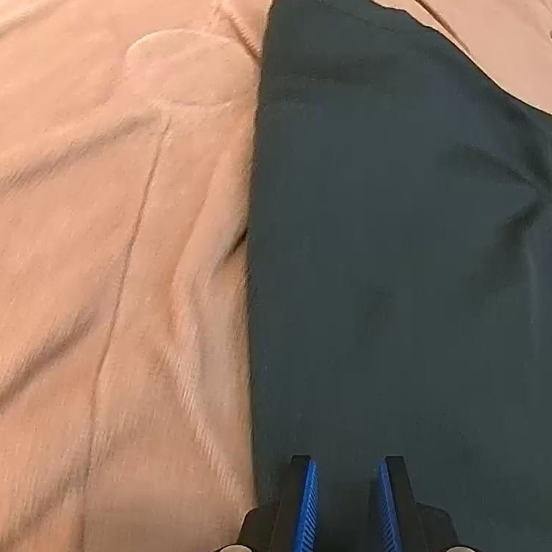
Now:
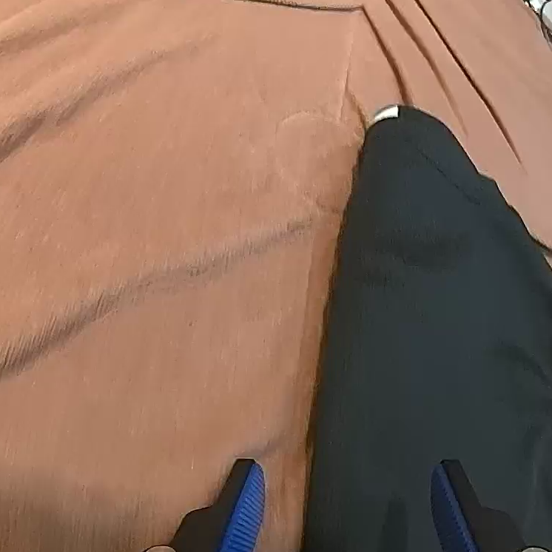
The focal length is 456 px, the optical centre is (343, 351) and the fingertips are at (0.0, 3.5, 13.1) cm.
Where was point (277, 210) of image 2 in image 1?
[114, 113]
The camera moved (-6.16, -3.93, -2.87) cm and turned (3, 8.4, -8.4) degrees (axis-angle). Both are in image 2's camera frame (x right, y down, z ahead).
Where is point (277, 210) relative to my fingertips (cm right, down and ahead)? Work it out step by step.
Match in image 1: (114, 113)
Lens distortion: too large to triangulate
Depth ≈ 14.9 cm
Right of the camera ≈ -2.2 cm
Down from the camera ≈ -4.8 cm
Offset = (right, down, depth) − fingertips = (-2.2, -4.8, 14.9) − (0.0, 3.5, 13.1) = (-2.2, -8.3, 1.8) cm
Between the fingers? no
